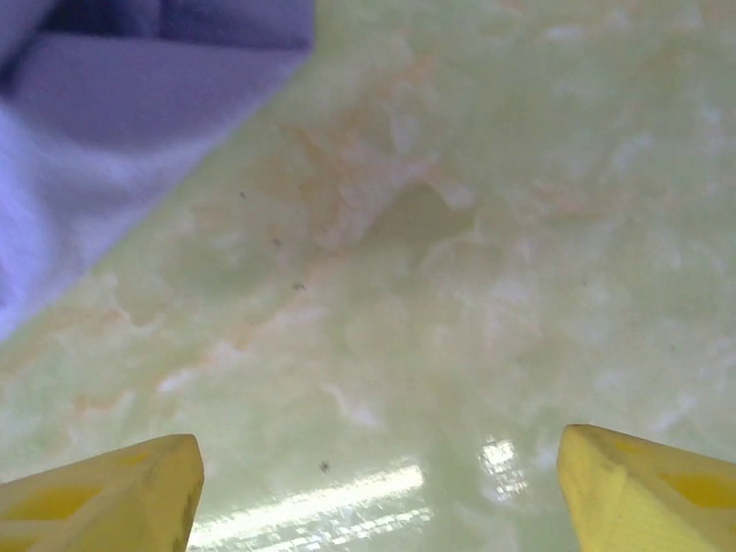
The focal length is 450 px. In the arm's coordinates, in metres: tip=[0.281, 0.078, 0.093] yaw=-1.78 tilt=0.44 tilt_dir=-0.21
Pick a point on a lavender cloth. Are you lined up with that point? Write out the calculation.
Lavender cloth: at (144, 83)
Where the gripper would land: (378, 370)
Offset right in the image ≈ -0.064 m
Offset up in the image ≈ 0.093 m
Image right, in the arm's axes = (cos(yaw), sin(yaw)) = (cos(-1.78), sin(-1.78)) = (-0.208, -0.978)
Image up, in the arm's axes = (-sin(yaw), cos(yaw)) = (0.978, -0.208)
Move = offset right × image right + offset up × image up = -0.064 × (-0.208, -0.978) + 0.093 × (0.978, -0.208) = (0.104, 0.043) m
New position = tip + move = (0.281, 0.078) + (0.104, 0.043) = (0.385, 0.121) m
Length of the move = √(0.104² + 0.043²) = 0.113 m
Lined up (within 0.02 m)? 0.113 ≥ 0.02, so no
